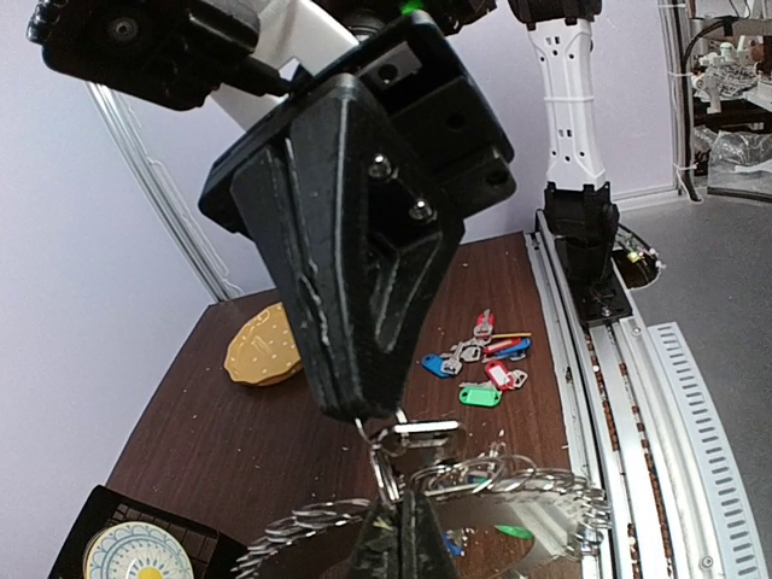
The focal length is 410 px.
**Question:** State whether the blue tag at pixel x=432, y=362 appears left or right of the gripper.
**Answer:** right

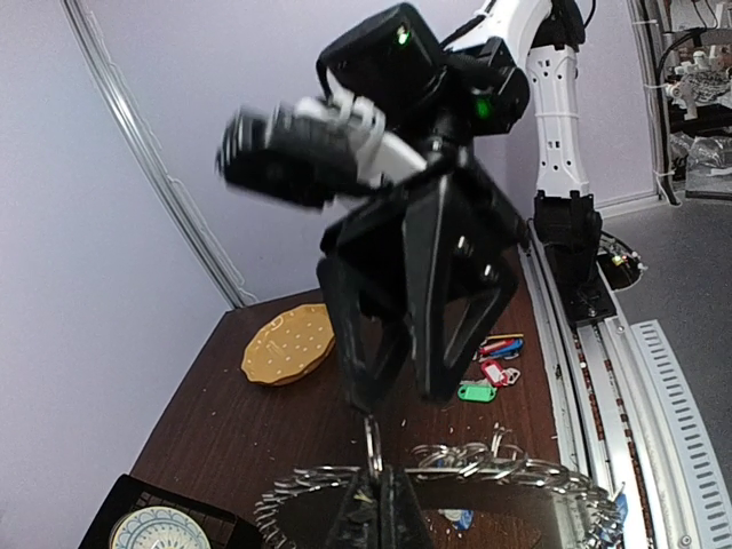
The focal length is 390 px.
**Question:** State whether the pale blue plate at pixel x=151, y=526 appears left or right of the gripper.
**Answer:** left

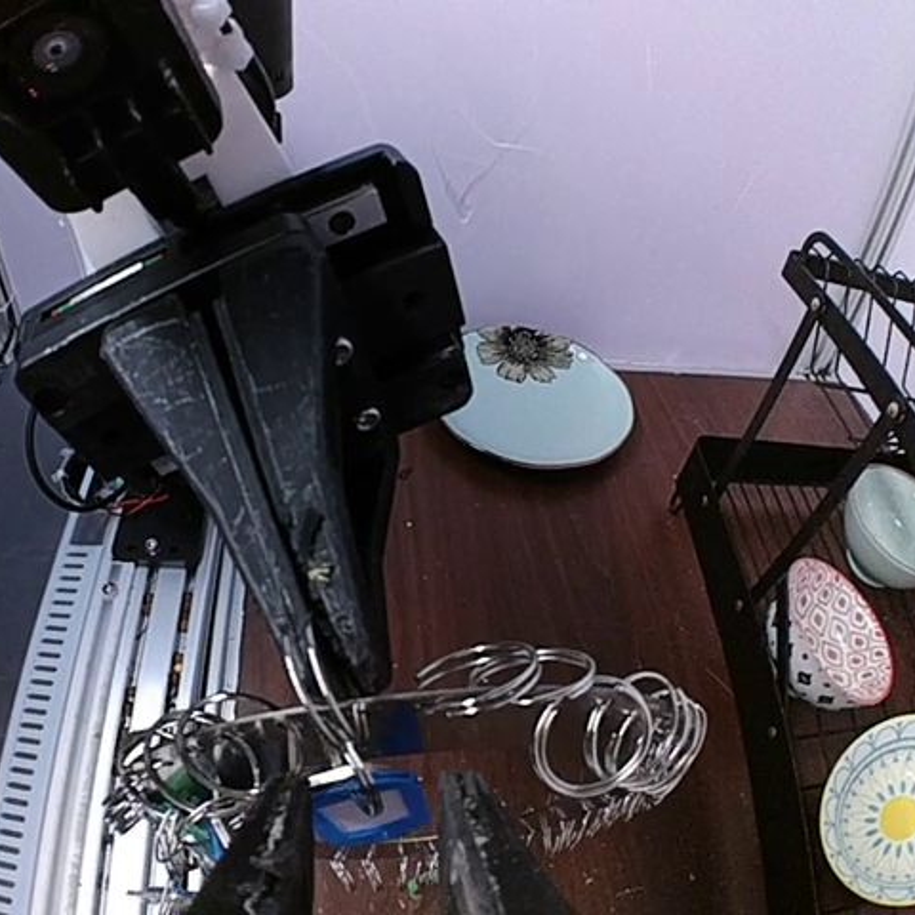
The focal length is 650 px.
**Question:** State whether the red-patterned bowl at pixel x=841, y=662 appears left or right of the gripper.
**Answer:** right

